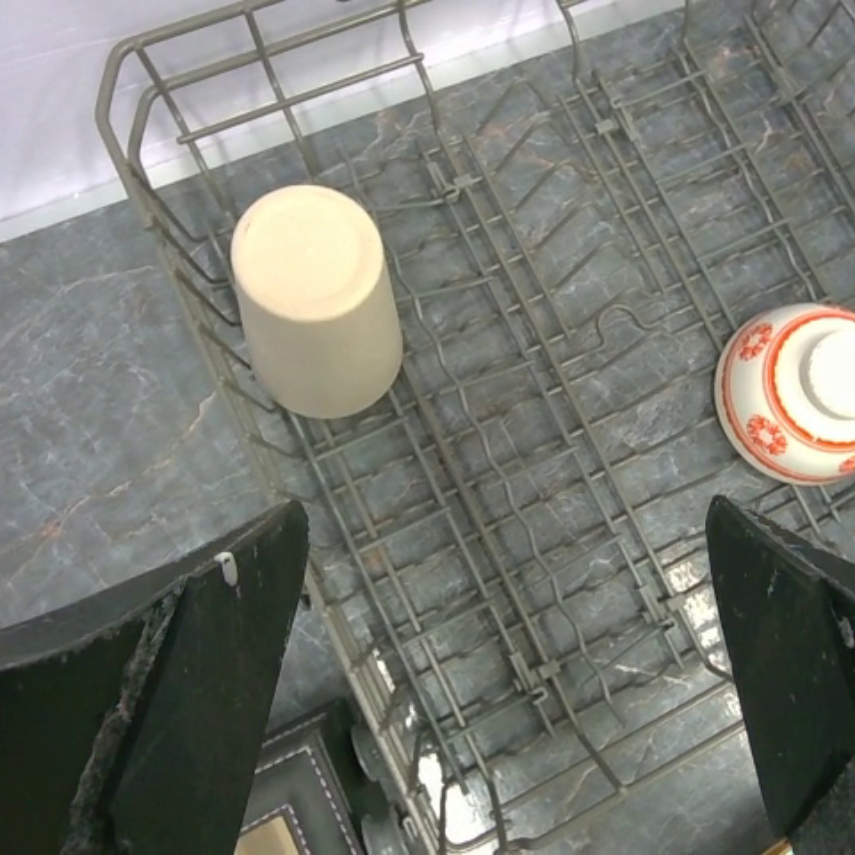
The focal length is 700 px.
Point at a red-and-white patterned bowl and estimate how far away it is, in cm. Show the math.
Pixel: (811, 378)
Opposite edges: (809, 305), (809, 483)
Span in pixels = 483 − 305 = 178 px
Physical span ≈ 10.4 cm
Distance from the camera = focal length × physical span / span in pixels = 700 × 10.4 / 178 = 40.9 cm
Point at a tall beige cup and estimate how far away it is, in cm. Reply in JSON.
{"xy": [309, 259], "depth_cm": 28.4}
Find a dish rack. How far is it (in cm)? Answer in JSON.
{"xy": [510, 579], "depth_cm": 41.1}
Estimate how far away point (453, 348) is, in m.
0.432
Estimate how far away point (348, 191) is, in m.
0.444
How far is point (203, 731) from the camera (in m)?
0.100
